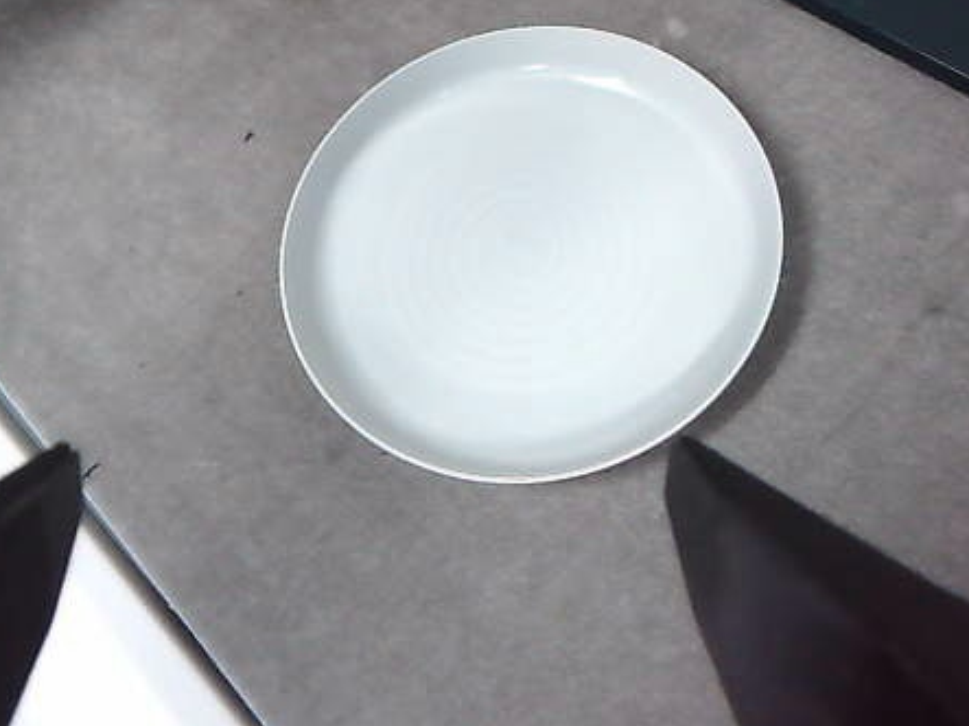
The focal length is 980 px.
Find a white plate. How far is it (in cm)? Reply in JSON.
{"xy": [534, 232], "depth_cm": 38.0}
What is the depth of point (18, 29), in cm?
52.2
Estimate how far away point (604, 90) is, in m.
0.395
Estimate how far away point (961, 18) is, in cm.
36.4
